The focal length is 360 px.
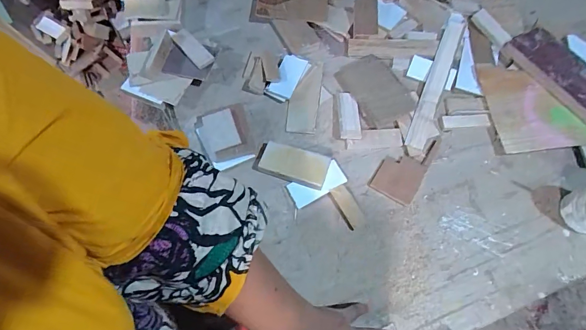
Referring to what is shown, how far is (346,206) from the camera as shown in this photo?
21.33 inches

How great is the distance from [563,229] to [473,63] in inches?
12.23

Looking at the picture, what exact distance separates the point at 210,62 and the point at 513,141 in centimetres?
51.3

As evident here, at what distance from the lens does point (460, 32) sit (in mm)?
663

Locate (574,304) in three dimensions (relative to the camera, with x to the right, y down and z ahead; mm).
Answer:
(800, 399, 1027)

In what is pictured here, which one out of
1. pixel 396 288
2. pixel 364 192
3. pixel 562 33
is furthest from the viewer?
pixel 562 33

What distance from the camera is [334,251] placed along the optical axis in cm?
51.8

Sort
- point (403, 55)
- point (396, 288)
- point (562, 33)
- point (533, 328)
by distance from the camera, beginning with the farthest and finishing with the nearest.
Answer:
point (533, 328)
point (562, 33)
point (403, 55)
point (396, 288)

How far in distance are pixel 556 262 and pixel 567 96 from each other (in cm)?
27.6

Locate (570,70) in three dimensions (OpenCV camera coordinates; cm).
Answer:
(46.7, -15.9, 60.7)

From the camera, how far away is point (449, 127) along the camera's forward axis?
0.597m

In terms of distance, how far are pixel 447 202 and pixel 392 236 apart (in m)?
0.104

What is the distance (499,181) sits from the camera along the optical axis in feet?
1.858

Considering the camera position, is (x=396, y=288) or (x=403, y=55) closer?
(x=396, y=288)

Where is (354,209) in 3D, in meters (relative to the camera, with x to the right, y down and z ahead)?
(0.092, 0.067, 0.543)

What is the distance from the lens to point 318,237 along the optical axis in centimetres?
52.5

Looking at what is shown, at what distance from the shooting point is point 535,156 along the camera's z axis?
1.899ft

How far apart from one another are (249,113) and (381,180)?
0.797 ft

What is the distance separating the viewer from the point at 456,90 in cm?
62.6

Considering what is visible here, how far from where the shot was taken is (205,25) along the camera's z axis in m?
0.670

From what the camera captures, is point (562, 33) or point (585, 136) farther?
point (562, 33)

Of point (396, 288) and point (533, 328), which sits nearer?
point (396, 288)

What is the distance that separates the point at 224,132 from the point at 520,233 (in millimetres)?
467
